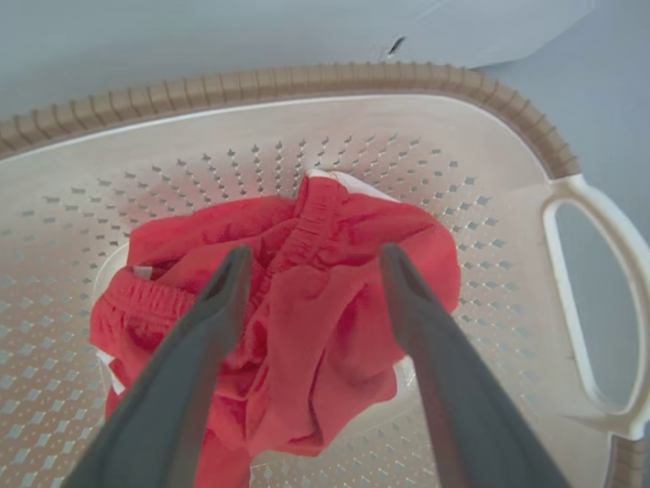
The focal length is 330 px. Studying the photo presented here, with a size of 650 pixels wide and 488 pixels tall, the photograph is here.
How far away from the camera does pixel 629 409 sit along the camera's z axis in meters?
0.151

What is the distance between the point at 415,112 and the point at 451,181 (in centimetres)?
7.1

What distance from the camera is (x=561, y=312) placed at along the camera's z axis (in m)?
0.181

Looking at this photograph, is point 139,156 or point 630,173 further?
point 630,173

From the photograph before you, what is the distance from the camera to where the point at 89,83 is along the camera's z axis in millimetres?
160

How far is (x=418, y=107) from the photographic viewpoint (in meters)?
0.156

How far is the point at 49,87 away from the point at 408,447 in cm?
31.1

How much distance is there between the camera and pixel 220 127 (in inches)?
5.91

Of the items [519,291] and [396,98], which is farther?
[519,291]

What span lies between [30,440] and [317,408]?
144mm

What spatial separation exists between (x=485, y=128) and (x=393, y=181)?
0.076m

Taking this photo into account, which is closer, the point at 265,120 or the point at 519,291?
the point at 265,120

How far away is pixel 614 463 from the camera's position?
0.502 feet

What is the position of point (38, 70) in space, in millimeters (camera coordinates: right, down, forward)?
(-129, -78, 141)

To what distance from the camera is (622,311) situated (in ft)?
1.048

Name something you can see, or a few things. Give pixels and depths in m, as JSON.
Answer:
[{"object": "basket", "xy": [230, 84], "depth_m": 0.131}, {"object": "red clothes", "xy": [311, 318], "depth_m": 0.135}]

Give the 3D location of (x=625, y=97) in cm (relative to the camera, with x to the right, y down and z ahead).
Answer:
(31.8, -15.5, 33.5)

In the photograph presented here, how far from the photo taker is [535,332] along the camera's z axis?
0.198 meters
